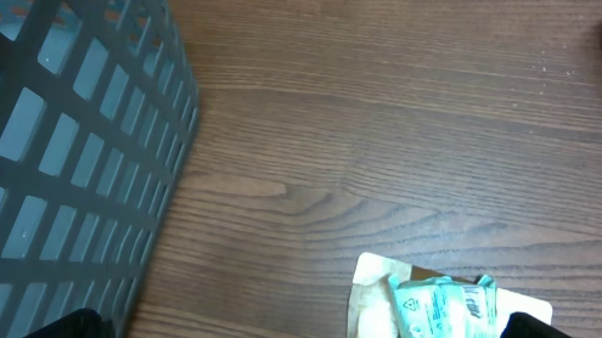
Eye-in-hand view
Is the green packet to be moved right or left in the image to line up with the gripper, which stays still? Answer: left
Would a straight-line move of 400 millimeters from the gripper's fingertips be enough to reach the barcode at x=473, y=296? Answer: Yes
